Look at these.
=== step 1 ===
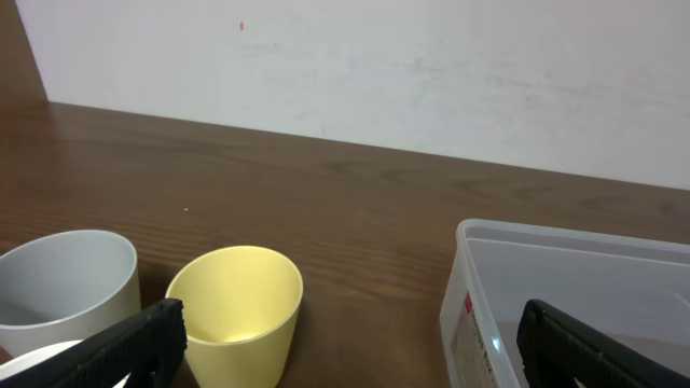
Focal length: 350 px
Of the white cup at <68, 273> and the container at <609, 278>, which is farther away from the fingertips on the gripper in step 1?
The container.
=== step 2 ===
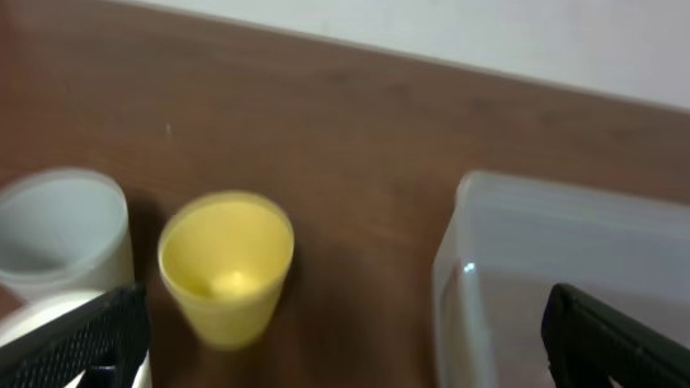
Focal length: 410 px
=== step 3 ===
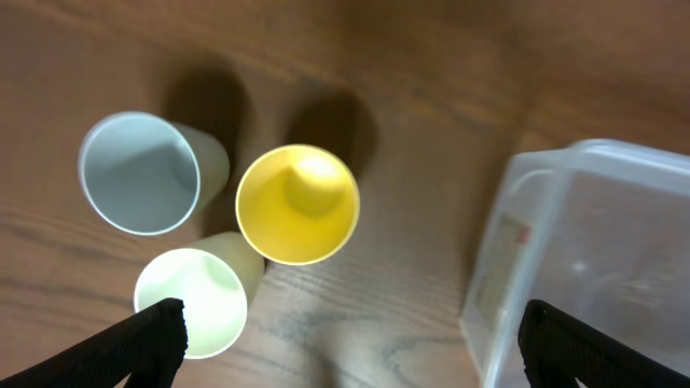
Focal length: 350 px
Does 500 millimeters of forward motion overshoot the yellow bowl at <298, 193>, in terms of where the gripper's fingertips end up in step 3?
Yes.
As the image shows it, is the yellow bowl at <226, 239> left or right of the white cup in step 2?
Right.
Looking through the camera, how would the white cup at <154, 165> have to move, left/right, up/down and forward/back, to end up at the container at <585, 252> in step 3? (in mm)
365 millimeters to the right, 73 millimeters down, 19 millimeters forward.
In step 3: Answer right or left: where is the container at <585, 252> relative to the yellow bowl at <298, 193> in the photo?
Right.
